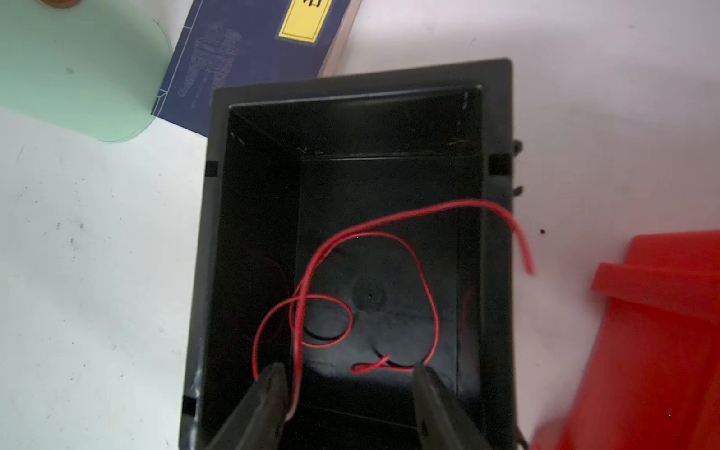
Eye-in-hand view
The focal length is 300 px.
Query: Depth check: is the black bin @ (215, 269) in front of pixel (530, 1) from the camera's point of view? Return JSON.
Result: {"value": true}
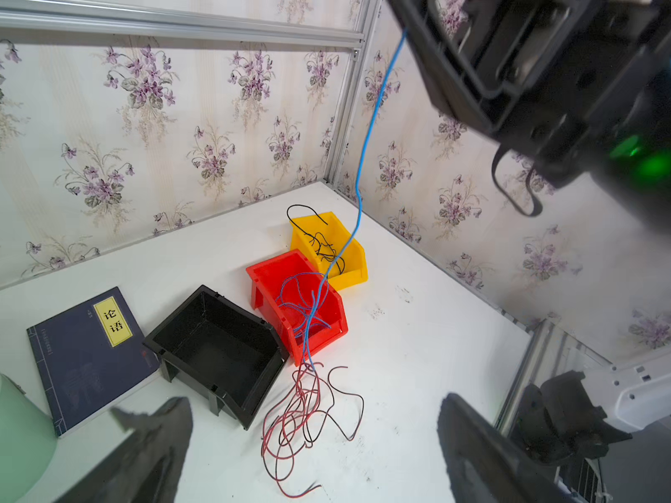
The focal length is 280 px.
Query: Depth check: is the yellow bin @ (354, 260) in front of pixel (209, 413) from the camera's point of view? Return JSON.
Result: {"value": false}
